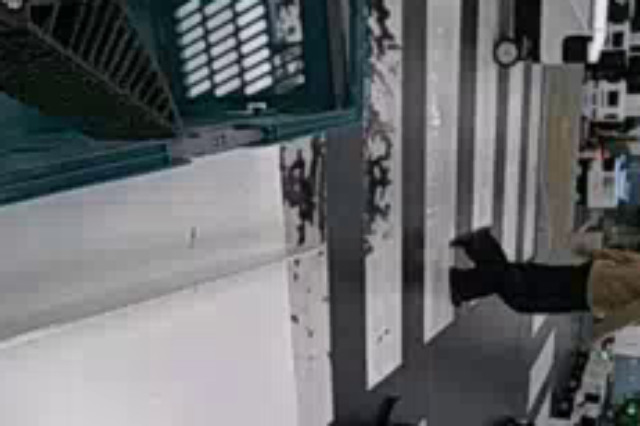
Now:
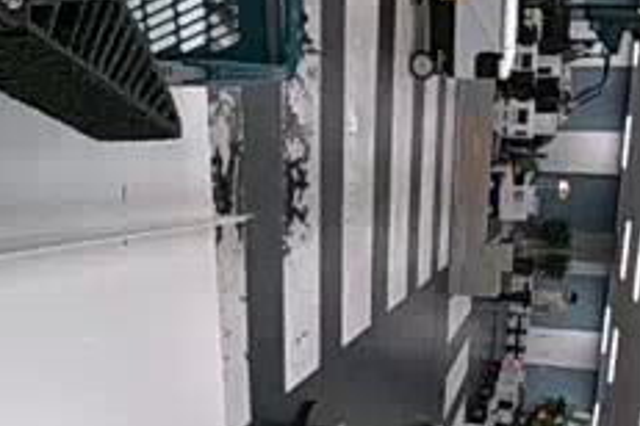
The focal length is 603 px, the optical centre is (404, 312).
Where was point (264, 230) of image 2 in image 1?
[347, 230]
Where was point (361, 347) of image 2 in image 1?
[443, 342]
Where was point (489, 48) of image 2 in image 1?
[577, 31]
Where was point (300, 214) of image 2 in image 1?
[382, 212]
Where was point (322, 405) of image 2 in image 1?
[404, 402]
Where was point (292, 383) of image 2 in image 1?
[374, 380]
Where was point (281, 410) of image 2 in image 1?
[363, 408]
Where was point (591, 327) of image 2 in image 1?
out of view
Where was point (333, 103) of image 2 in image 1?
[415, 99]
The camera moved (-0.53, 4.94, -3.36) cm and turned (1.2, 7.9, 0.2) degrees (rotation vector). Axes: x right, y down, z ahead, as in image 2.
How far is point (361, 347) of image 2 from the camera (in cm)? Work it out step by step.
Match in image 1: (443, 342)
Lens distortion: small
Without the rotation = (443, 342) rotated by (-1.2, -7.9, -0.2) degrees = (360, 355)
Parallax in y = 355 - 347 = 8 px, too small to triangulate
Depth by eye: about 377.5 cm
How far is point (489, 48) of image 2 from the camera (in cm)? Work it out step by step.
Match in image 1: (577, 31)
Lens distortion: small
Without the rotation = (577, 31) rotated by (-1.2, -7.9, -0.2) degrees = (488, 54)
Parallax in y = 54 - 48 = 6 px, too small to triangulate
Depth by eye: about 411.3 cm
